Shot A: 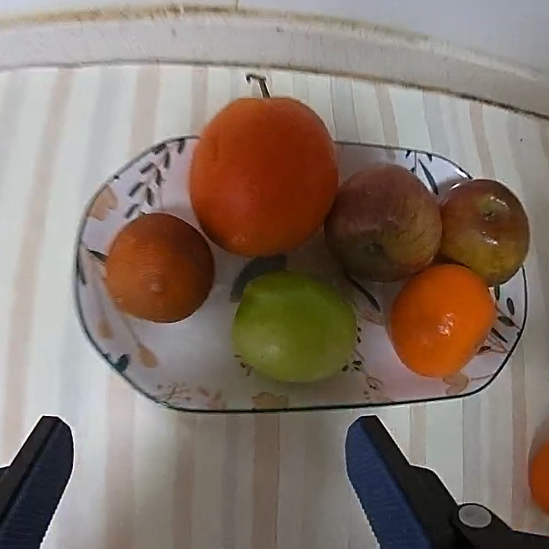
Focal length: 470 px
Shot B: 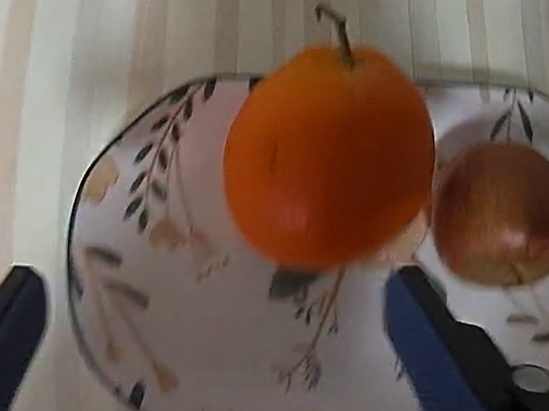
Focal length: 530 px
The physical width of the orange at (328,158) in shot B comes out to 0.08 meters.
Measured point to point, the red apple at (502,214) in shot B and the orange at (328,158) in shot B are 0.08 meters apart.
